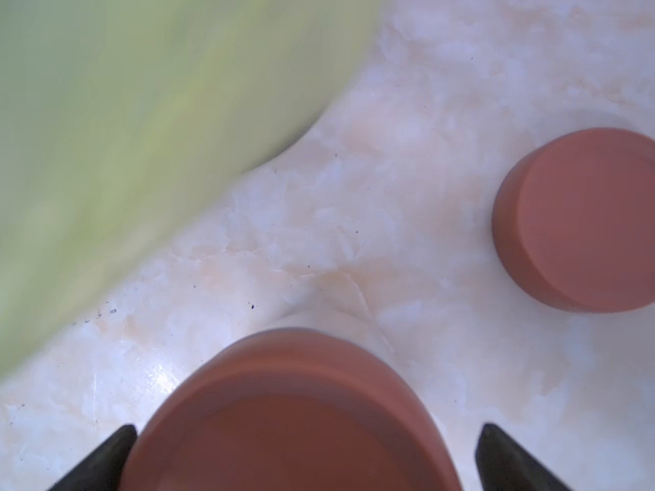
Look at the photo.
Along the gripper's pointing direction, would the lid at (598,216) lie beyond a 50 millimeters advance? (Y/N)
Y
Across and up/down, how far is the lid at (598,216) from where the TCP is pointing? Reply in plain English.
To point right at the lid at (598,216), I need to shift 132 millimeters right and 33 millimeters up.
